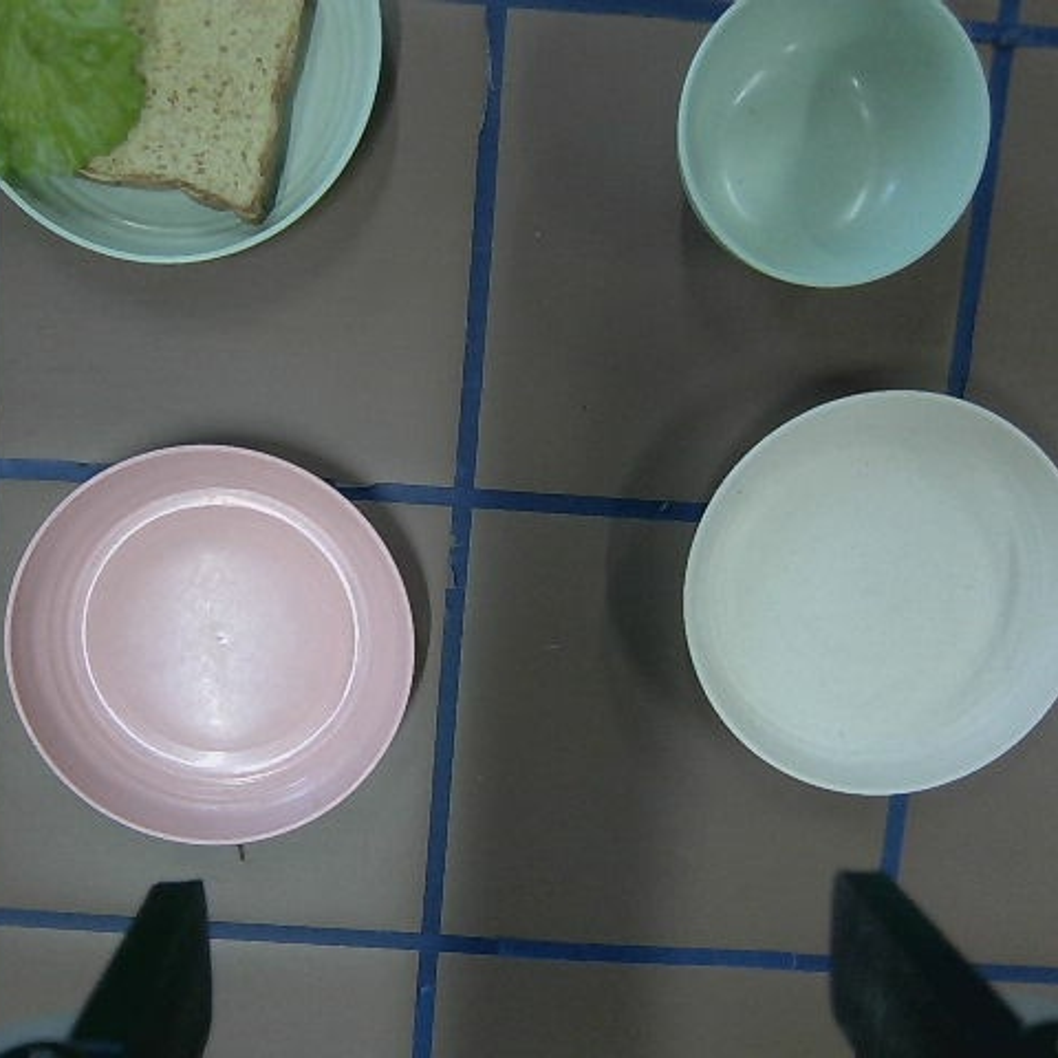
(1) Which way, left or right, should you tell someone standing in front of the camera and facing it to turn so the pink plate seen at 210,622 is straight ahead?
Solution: Right.
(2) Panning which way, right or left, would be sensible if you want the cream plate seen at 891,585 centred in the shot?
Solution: Right.
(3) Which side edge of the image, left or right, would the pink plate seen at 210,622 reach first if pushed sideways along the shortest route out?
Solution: Left.
